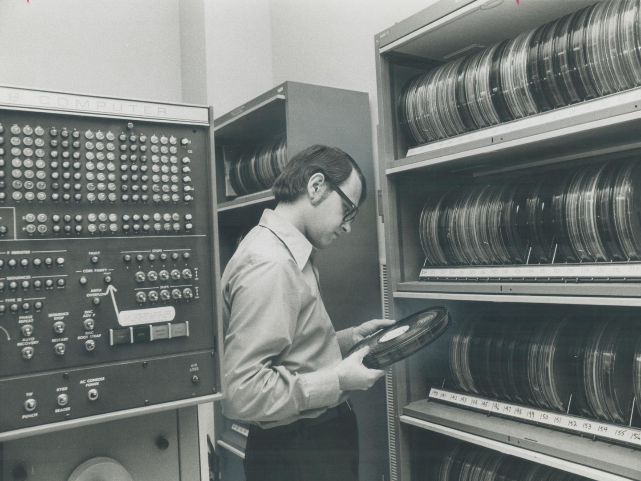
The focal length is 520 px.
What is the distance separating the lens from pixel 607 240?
4.31ft

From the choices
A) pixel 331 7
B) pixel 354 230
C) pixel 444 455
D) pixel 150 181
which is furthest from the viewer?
pixel 331 7

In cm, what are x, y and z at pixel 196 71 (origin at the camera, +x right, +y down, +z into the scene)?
(-72, -99, 305)

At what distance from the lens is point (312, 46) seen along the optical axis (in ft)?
9.29

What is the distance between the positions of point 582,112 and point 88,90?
2.59 metres

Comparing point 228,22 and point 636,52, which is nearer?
point 636,52

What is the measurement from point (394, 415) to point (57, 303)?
1234 mm

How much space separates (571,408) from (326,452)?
2.23ft

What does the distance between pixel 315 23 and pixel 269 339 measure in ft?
6.79

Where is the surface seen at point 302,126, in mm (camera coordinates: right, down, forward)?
(-73, -454, 2074)

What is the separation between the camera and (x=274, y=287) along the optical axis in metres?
1.29

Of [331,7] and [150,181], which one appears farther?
[331,7]

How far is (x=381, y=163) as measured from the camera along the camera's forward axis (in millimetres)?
1775

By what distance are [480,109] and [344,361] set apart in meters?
0.86

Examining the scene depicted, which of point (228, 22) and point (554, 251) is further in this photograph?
point (228, 22)

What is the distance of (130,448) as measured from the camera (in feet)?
3.22

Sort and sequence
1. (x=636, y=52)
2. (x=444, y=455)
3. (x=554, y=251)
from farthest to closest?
(x=444, y=455) > (x=554, y=251) > (x=636, y=52)

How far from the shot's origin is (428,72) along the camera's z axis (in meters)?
1.77

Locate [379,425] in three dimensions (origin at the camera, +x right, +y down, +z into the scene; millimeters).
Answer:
(243, 769, 2165)

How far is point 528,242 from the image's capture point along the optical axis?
151 cm

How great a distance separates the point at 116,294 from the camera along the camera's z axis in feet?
2.98

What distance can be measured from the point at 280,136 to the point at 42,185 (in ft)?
5.53

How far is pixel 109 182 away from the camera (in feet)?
3.01
